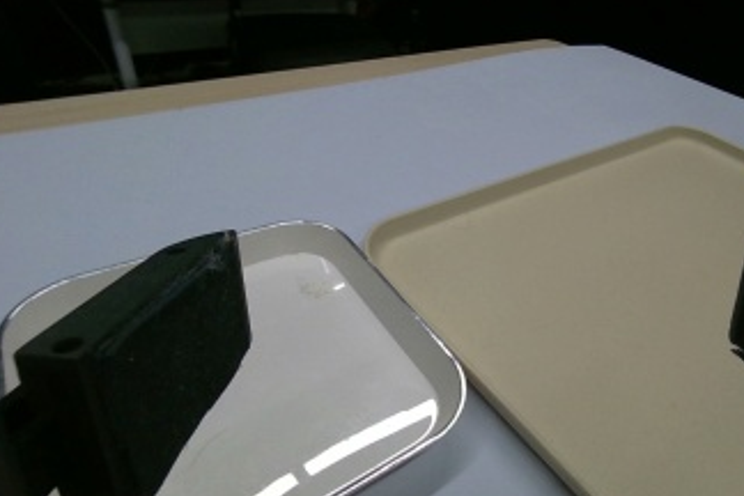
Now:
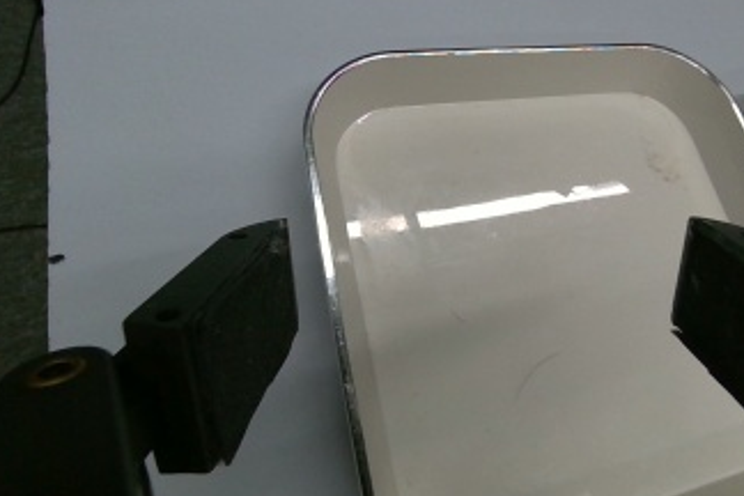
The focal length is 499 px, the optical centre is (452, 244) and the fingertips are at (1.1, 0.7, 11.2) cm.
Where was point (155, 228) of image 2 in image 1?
out of view
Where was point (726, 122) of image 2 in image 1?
[351, 251]
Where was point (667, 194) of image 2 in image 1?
[317, 306]
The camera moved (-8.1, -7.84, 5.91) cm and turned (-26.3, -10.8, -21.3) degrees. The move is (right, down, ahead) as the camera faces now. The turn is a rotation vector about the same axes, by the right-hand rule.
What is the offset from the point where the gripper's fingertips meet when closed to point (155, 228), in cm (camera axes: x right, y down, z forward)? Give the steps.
Same point in image 1: out of view, so can't triangulate
Depth by eye ≈ 14.1 cm
Right of the camera = (x − centre x) × depth / focal length = (155 − 452) × 14.1 / 499 = -8.4 cm
Down from the camera = (y − centre y) × depth / focal length = (228 − 244) × 14.1 / 499 = -0.5 cm
Offset = (right, down, depth) − fingertips = (-8.4, -0.5, 14.1) − (1.1, 0.7, 11.2) = (-9.5, -1.2, 2.9) cm
Between the fingers? no
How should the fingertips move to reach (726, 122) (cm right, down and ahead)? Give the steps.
Same point in image 1: (351, 251)
Lens distortion: small
With the camera's turn undone = (351, 251) rotated by (26.3, 10.8, 21.3) degrees = (490, -11)
Shift in x = 490 − 726 = -236 px
Pixels from centre = 490 − 452 = 38 px
Depth = (focal length × move right − pixels from centre × move ahead) / shift = (499 × (-8.1) − 38 × 5.91) / (-236) = (-4041.9 − 224.58) / (-236) = -4266.48 / (-236) = 18.1 cm
Right of the camera ≈ 10.1 cm
Down from the camera ≈ -4.5 cm
Offset = (right, down, depth) − fingertips = (10.1, -4.5, 18.1) − (1.1, 0.7, 11.2) = (9.0, -5.2, 6.9) cm
Between the fingers? no
